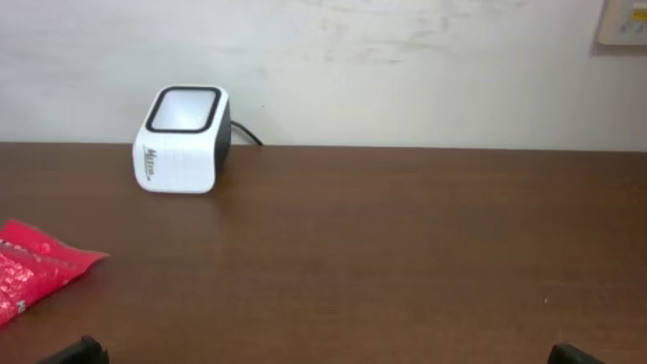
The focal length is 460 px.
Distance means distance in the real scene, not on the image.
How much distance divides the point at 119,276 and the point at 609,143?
0.637 m

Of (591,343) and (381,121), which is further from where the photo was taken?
(381,121)

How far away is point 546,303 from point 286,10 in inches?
16.89

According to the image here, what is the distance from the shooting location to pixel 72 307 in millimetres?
346

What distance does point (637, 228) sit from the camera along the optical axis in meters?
0.454

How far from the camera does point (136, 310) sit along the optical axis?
34.5 cm

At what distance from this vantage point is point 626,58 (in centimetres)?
57.7

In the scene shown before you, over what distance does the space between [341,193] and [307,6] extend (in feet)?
0.769

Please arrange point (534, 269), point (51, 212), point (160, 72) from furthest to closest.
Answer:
point (160, 72) → point (51, 212) → point (534, 269)

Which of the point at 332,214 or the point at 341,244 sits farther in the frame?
the point at 332,214

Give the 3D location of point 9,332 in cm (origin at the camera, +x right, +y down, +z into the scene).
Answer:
(-22.7, 10.9, 32.2)

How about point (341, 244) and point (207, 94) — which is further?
point (207, 94)

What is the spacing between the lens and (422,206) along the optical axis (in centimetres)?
49.0

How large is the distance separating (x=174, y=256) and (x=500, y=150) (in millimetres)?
450

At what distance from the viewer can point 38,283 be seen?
1.094ft

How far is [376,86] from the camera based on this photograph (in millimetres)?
601

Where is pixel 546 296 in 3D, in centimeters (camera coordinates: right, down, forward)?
(18.0, 9.2, 36.2)

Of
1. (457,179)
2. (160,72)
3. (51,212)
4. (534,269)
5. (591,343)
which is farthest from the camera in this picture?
(160,72)

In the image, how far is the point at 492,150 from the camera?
0.624m

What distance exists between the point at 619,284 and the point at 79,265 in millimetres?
443

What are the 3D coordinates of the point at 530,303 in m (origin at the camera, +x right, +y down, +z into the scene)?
(0.164, 0.096, 0.355)

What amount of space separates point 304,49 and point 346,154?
5.68 inches

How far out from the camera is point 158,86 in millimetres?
607
